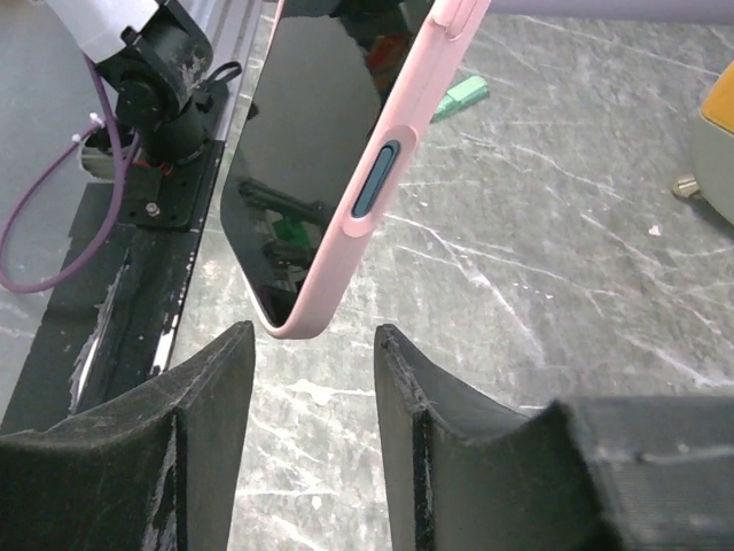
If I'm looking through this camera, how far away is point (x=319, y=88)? 12.4 cm
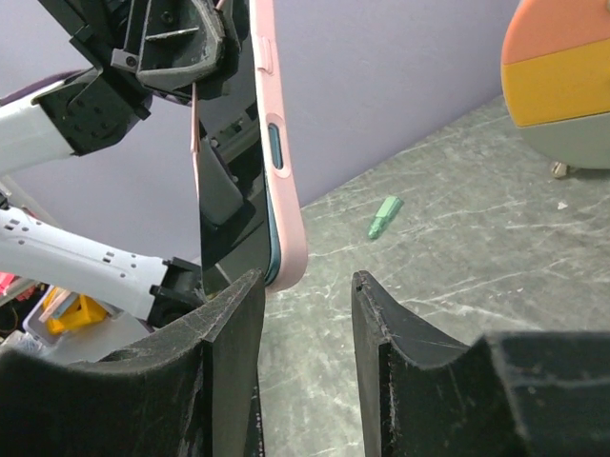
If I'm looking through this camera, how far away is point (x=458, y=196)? 59.4 cm
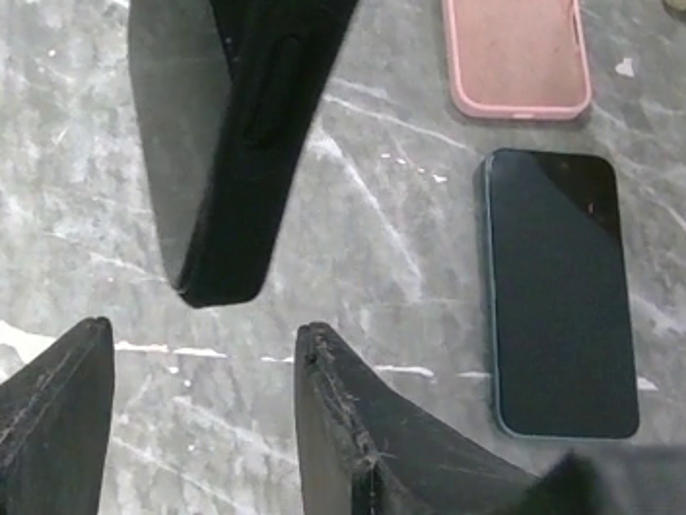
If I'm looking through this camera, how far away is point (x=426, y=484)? 7.8 cm
